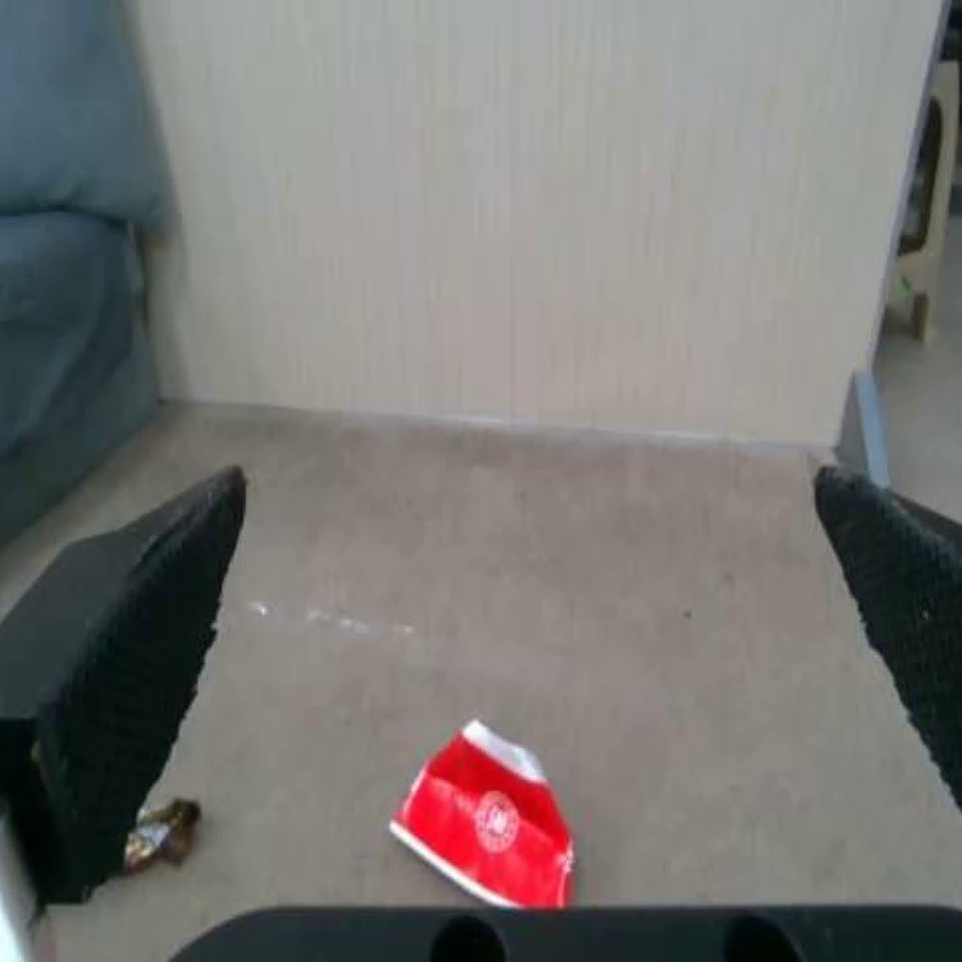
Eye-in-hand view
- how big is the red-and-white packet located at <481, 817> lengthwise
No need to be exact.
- 15 cm
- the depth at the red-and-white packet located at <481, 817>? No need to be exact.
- 56 cm
